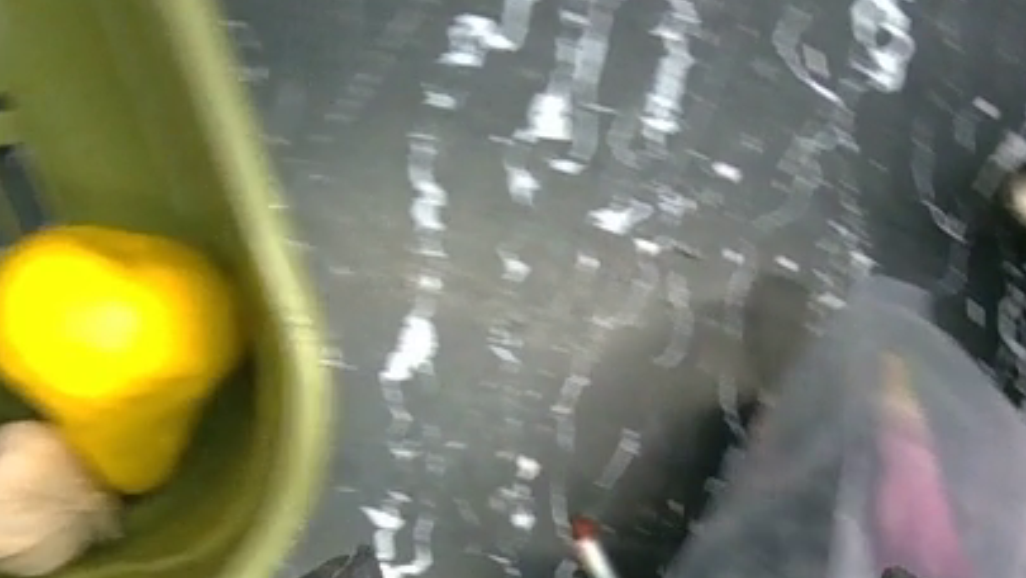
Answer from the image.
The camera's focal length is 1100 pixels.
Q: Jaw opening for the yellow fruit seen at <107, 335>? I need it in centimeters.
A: around 7.4 centimeters
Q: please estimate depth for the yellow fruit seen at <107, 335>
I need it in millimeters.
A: around 316 millimeters
